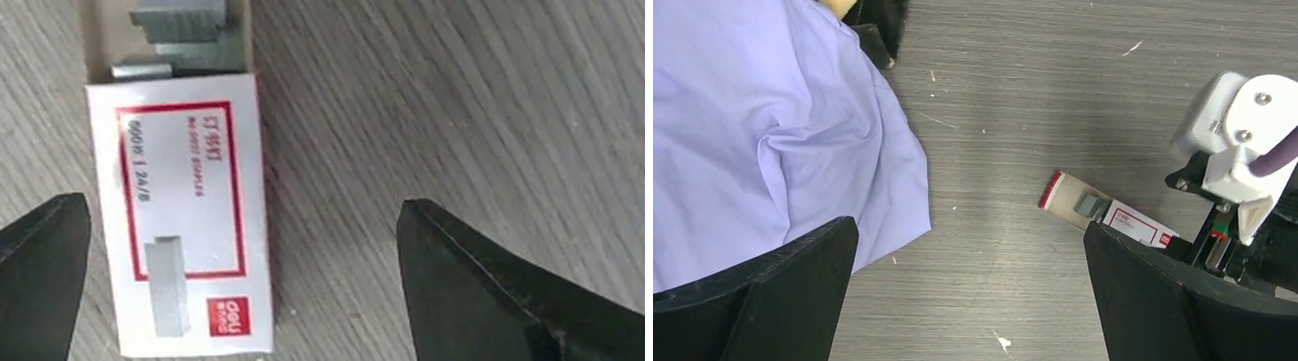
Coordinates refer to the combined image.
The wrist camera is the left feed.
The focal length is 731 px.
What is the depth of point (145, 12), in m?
0.171
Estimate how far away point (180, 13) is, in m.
0.170
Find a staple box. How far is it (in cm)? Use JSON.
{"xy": [165, 91], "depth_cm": 16.3}
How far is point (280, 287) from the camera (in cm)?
18.5
